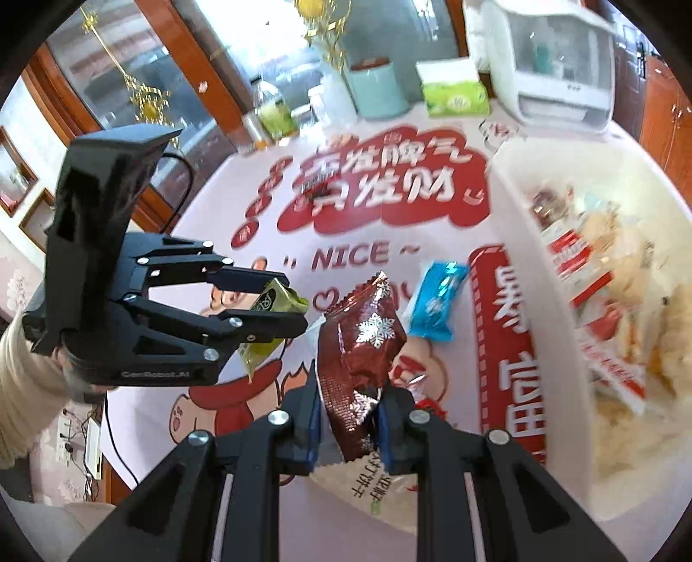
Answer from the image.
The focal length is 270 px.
How much distance separates the camera from the red packet at [359, 342] (cm)? Use a full sentence.
The range from the camera to the red packet at [359, 342] is 10.3 cm.
Please estimate how far the spot at pixel [421, 78] lies from the white bin at [515, 225]. I need it in cm. Use a full sentence.
The segment joining the spot at pixel [421, 78] and the white bin at [515, 225] has a length of 43.0 cm.
Give me the range from the camera to the white bin at [515, 225]. I need it in cm. Use a full sentence.
From the look of it, the white bin at [515, 225] is 17.7 cm from the camera.
From where this photo was taken, how far away is the tablecloth at [209, 270] (cm)? Use a full sentence.
The estimated depth of the tablecloth at [209, 270] from the camera is 15.8 cm.
Which of the two, the spot at pixel [201, 344] or the spot at pixel [421, 78], is further from the camera? Use a full sentence.
Comparing the spot at pixel [201, 344] with the spot at pixel [421, 78], the object at greater depth is the spot at pixel [421, 78].
I'd like the distance from the camera to the spot at pixel [362, 499]. I need it in cm. Use a full sentence.
The spot at pixel [362, 499] is at a depth of 15.3 cm.
which one is more distant the spot at pixel [286, 73] or the spot at pixel [499, 381]
Use a full sentence.
Comparing how far the spot at pixel [286, 73] and the spot at pixel [499, 381] are from the camera, the farther is the spot at pixel [286, 73].
